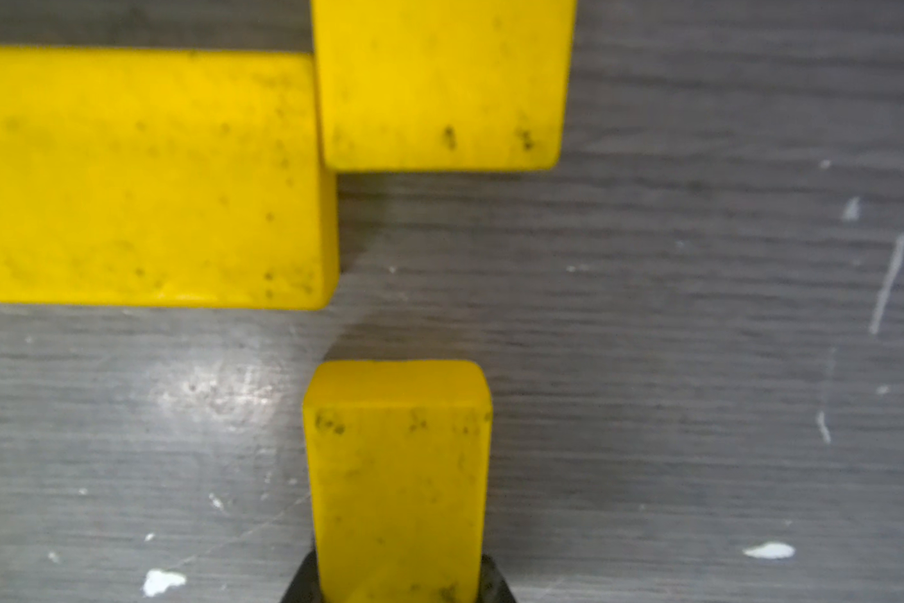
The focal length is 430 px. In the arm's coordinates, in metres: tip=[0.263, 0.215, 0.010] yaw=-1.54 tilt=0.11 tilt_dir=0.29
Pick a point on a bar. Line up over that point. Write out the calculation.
Bar: at (394, 475)
Where the gripper would land: (424, 573)
Gap right in the picture ≈ -0.005 m
Gap up in the picture ≈ 0.036 m
Picture right, in the arm's axes = (cos(yaw), sin(yaw)) = (cos(-1.54), sin(-1.54)) = (0.031, -1.000)
Picture up, in the arm's axes = (-sin(yaw), cos(yaw)) = (1.000, 0.031)
Move = gap right * picture right + gap up * picture up = -0.005 * (0.031, -1.000) + 0.036 * (1.000, 0.031) = (0.036, 0.006) m
Goal = tip + move = (0.263, 0.215) + (0.036, 0.006) = (0.299, 0.221) m
Length of the move = sqrt(0.036^2 + 0.006^2) = 0.036 m
Lined up already (within 0.02 m)? 0.036 >= 0.02, so no
